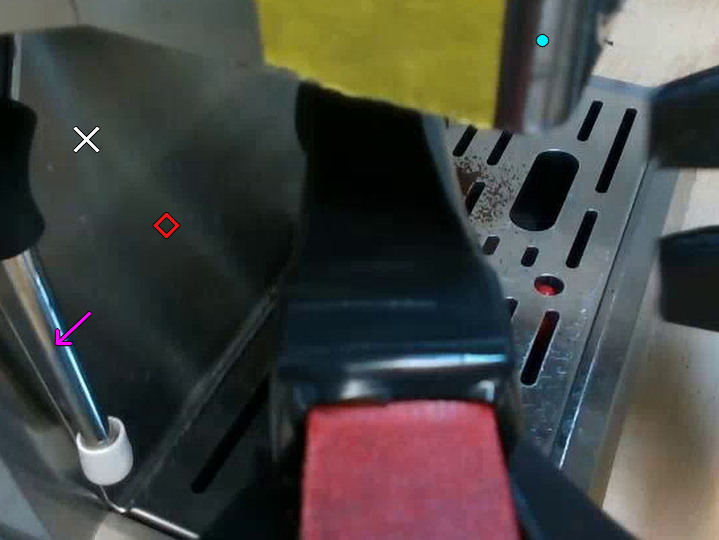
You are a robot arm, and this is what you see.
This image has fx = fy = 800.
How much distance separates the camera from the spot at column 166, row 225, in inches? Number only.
8.7
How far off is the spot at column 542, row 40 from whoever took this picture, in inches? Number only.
2.7
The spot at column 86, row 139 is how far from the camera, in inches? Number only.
7.1
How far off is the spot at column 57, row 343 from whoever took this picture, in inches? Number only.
7.1
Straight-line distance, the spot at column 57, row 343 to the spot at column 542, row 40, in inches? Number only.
5.7
